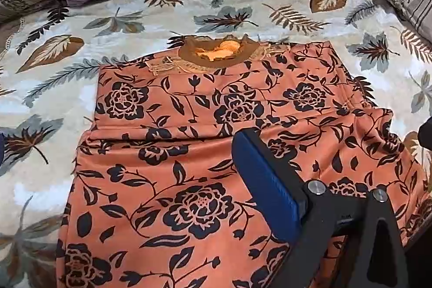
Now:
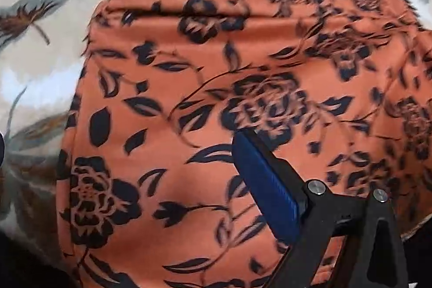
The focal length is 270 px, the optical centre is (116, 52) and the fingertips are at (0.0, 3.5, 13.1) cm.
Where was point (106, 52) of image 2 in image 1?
[88, 173]
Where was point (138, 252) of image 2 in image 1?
out of view
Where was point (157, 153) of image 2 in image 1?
[121, 241]
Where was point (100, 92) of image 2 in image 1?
[84, 202]
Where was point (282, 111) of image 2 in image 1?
[210, 211]
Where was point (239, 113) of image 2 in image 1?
[177, 215]
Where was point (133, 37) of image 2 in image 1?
[107, 161]
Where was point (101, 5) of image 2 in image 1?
[85, 135]
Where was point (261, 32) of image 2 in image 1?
[202, 152]
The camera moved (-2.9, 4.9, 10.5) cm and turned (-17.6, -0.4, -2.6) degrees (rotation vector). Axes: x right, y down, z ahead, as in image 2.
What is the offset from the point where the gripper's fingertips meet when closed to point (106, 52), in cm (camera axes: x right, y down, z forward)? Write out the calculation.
In image 1: (88, 173)
Lens distortion: too large to triangulate
Depth by eye ~ 24.7 cm
Right of the camera = (x - centre x) * depth / focal length = (106 - 116) * 24.7 / 270 = -0.9 cm
Down from the camera = (y - centre y) * depth / focal length = (52 - 52) * 24.7 / 270 = 0.0 cm
From the fingertips = (right, down, depth) - fingertips = (-0.9, 0.0, 24.7) - (0.0, 3.5, 13.1) = (-0.9, -3.5, 11.6) cm
Would closing now pinch that exact spot? no
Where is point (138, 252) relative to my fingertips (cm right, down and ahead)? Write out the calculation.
In image 1: out of view, so can't triangulate
Depth by eye ~ 14.9 cm
Right of the camera ~ 1.6 cm
Down from the camera ~ 13.9 cm
From the fingertips = (right, down, depth) - fingertips = (1.6, 13.9, 14.9) - (0.0, 3.5, 13.1) = (1.6, 10.4, 1.8) cm
Would closing now pinch that exact spot? no
